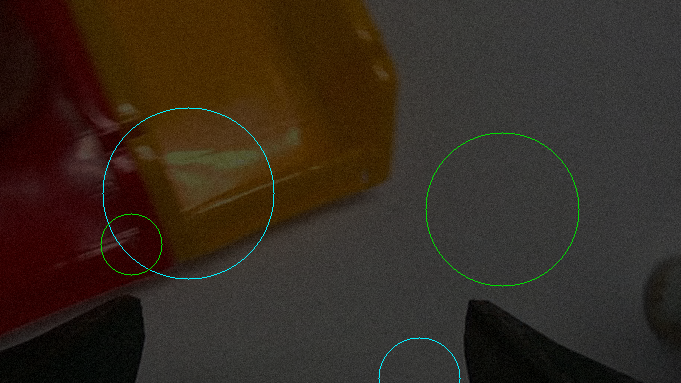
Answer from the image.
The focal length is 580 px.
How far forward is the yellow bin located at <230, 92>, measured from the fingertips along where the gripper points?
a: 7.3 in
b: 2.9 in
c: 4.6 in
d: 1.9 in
a
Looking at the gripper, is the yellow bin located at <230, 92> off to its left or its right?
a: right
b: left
b
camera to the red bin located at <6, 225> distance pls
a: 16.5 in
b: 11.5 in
b
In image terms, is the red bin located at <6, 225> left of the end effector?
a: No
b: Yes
b
